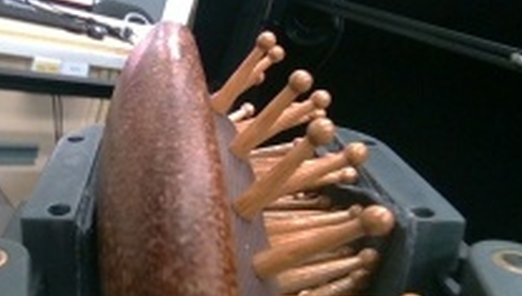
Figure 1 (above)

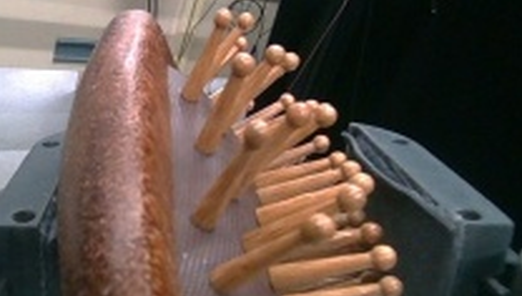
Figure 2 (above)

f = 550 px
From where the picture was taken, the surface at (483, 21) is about 1.33 metres away.
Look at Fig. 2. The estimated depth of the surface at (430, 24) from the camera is 1.43 metres.
